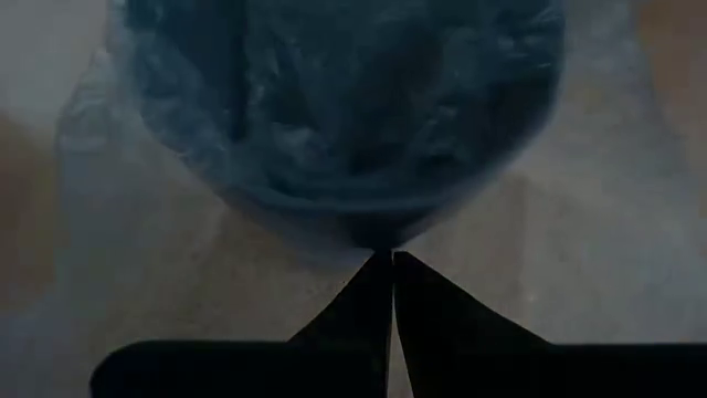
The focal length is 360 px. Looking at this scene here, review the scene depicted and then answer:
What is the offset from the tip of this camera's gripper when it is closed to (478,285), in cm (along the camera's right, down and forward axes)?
(4.2, 1.7, 4.3)

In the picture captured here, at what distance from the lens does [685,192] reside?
173mm

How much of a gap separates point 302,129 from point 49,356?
135 mm

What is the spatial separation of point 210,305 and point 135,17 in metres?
0.150

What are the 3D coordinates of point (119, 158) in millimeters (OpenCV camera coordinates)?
(-110, -20, 164)

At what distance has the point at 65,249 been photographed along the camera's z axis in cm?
15.0

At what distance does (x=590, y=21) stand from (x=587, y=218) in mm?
125

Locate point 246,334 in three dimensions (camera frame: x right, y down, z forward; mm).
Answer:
(-44, 53, 143)

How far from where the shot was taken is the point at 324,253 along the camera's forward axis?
0.156 m

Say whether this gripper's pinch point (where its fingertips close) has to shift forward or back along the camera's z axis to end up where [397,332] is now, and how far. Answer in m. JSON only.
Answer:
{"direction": "forward", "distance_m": 0.030}

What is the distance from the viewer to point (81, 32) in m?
0.188

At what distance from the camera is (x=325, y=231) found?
0.507 ft

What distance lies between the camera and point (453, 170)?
0.541ft

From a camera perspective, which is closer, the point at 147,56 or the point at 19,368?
the point at 19,368

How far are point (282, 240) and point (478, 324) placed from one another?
109 mm

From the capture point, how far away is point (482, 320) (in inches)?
2.51

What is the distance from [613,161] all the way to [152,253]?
0.724 ft

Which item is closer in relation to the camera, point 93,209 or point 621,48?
point 93,209

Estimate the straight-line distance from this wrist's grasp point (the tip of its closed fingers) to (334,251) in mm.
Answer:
51

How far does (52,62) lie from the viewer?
18.1 cm

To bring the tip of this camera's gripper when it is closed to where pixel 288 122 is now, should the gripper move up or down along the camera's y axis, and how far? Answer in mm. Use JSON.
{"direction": "up", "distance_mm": 56}

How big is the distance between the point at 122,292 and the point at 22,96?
0.115 metres

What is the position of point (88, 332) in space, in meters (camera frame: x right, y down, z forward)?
(-0.106, 0.051, 0.140)

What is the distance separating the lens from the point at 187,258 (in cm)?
15.1
